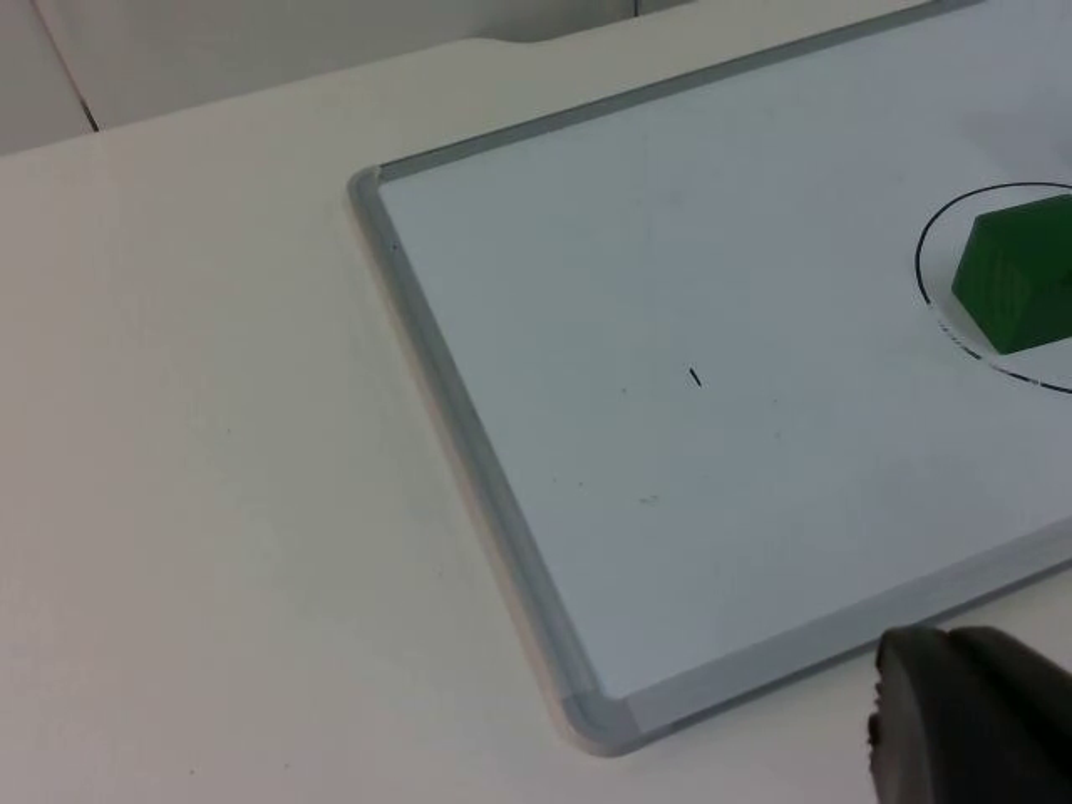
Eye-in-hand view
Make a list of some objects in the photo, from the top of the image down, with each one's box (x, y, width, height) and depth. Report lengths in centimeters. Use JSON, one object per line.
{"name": "whiteboard", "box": [352, 0, 720, 752], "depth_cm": 47.8}
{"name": "green block", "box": [953, 196, 119, 157], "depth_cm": 47.1}

